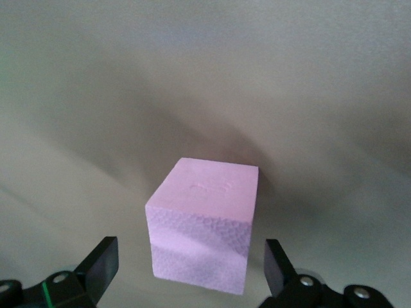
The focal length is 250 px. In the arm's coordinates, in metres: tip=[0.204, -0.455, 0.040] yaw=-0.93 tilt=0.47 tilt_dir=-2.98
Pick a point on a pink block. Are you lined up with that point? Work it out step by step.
Pink block: pixel (203, 225)
Going straight down, the gripper lands at: (192, 251)
Error right in the image ≈ 0.012 m
Error up in the image ≈ 0.038 m
Image right, in the arm's axes = (cos(yaw), sin(yaw)) = (cos(-0.93), sin(-0.93)) = (0.598, -0.802)
Image up, in the arm's axes = (-sin(yaw), cos(yaw)) = (0.802, 0.598)
Move = error right · image right + error up · image up = 0.012 · (0.598, -0.802) + 0.038 · (0.802, 0.598) = (0.038, 0.013) m
Target = tip + move = (0.204, -0.455) + (0.038, 0.013) = (0.242, -0.442) m
Length of the move = √(0.038² + 0.013²) = 0.040 m
Lined up (within 0.02 m)? 0.040 ≥ 0.02, so no
